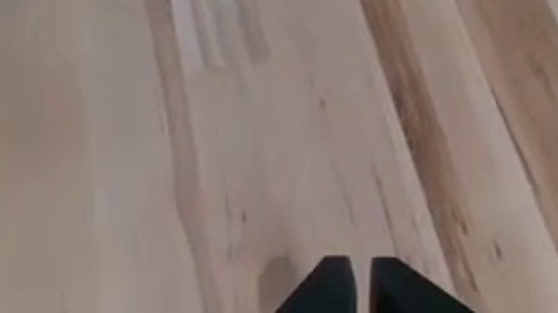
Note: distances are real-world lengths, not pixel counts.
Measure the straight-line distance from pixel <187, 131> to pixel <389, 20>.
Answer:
around 11 cm
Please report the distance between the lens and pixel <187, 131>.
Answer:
around 30 cm
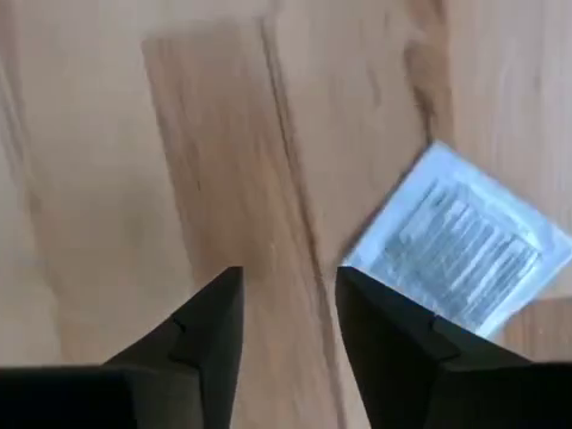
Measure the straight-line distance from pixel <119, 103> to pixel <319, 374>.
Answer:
around 11 cm
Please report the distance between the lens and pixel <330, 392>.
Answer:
around 14 cm
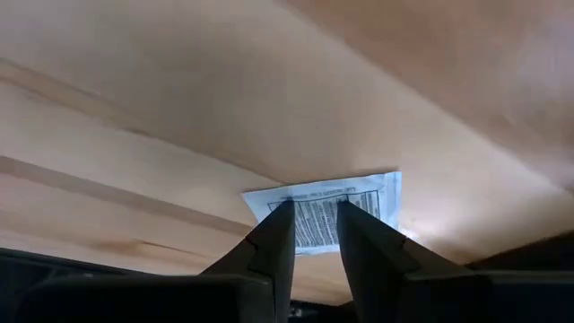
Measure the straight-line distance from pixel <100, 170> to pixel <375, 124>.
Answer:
around 9 cm
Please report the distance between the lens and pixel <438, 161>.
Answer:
around 9 cm
